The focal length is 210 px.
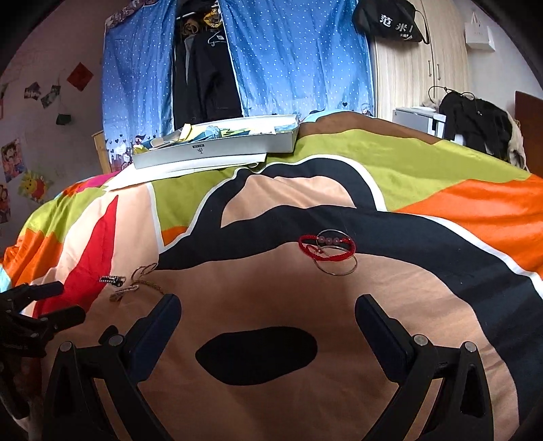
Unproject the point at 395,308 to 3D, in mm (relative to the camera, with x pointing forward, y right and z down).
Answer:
(139, 102, 59)

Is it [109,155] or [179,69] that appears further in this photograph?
[109,155]

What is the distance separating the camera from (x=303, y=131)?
0.397 meters

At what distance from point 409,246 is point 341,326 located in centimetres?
10.9

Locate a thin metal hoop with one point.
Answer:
(338, 263)

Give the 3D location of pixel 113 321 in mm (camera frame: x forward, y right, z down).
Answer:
(164, -166, 91)

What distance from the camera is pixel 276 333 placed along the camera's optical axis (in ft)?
0.560

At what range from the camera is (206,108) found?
940mm

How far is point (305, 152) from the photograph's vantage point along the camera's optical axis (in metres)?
0.330

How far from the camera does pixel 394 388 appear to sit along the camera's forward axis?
9.5 centimetres

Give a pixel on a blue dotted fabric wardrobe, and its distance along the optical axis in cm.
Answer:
(292, 58), 71.3 cm

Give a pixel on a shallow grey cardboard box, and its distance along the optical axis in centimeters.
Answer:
[217, 149], 33.1 centimeters

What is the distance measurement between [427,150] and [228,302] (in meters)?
0.440

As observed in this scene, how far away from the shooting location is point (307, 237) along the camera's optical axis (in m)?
0.222

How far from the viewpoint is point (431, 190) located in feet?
0.697

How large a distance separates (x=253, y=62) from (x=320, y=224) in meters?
0.978

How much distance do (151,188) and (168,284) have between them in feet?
0.616

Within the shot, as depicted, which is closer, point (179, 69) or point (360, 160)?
point (360, 160)

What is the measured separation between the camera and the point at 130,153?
1.084 meters

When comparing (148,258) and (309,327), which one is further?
(148,258)
